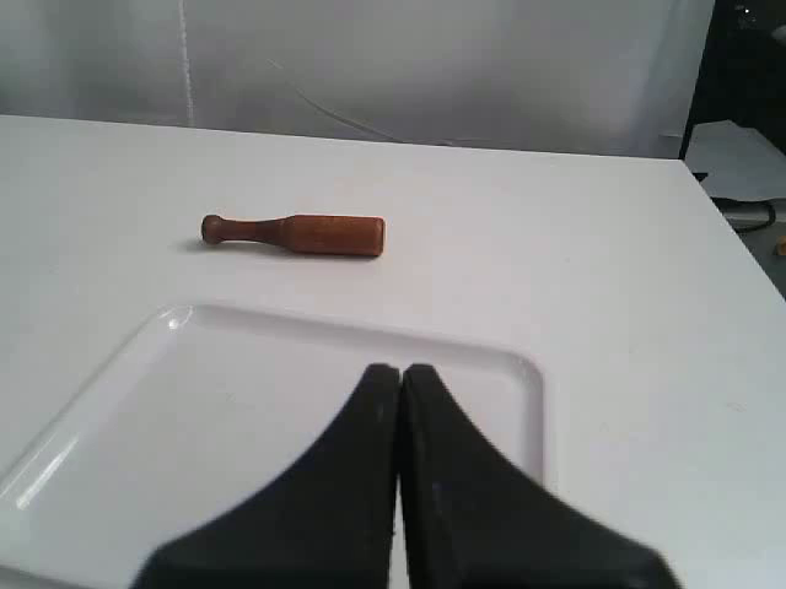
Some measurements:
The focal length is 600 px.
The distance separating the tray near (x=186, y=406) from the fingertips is 26.6cm.
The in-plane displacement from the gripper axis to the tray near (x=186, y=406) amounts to 11.8cm to the left and 12.4cm down.
